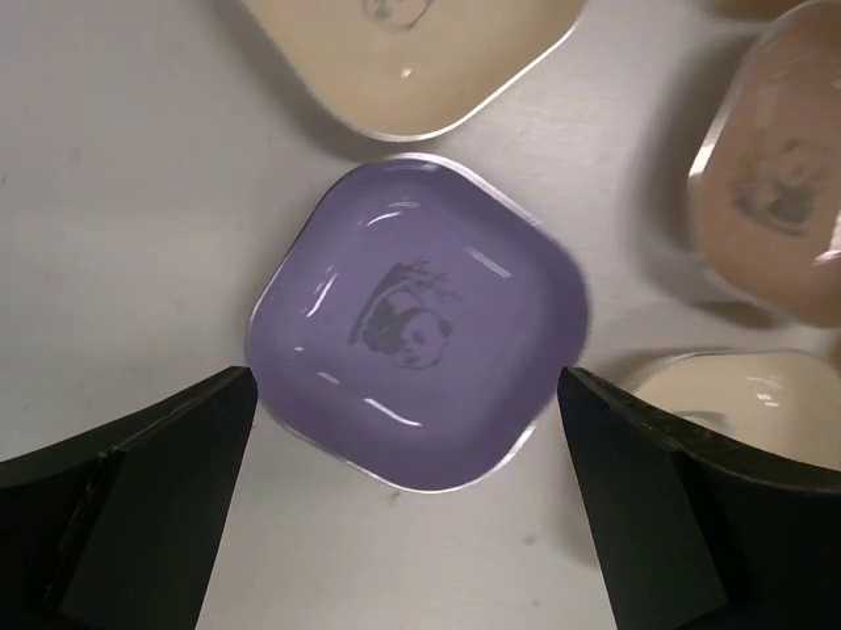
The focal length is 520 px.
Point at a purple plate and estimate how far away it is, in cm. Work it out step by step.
Pixel: (418, 322)
Endpoints: (335, 454), (502, 197)
Size in the image = sqrt((502 - 335)^2 + (454 - 197)^2) = 306 px
Physical size: about 14.7 cm
Distance = focal length * physical size / size in the image = 520 * 14.7 / 306 = 25.0 cm
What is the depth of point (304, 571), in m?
0.293
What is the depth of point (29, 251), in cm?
24.0
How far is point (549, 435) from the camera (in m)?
0.294
